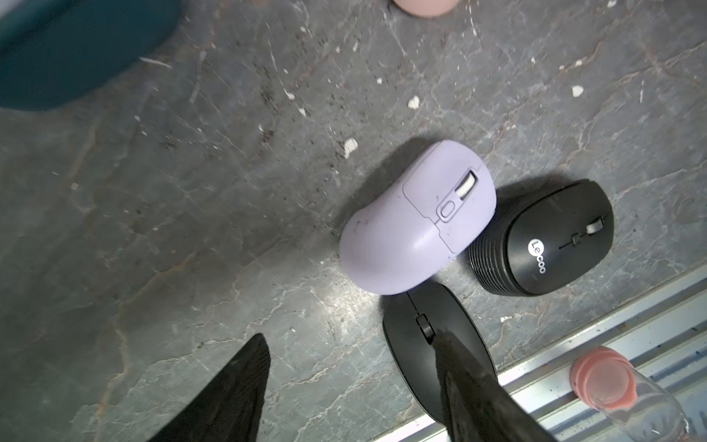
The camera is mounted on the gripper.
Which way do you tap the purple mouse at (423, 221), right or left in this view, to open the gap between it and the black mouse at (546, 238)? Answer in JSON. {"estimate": "left"}
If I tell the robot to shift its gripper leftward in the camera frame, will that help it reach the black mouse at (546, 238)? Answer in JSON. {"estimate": "no"}
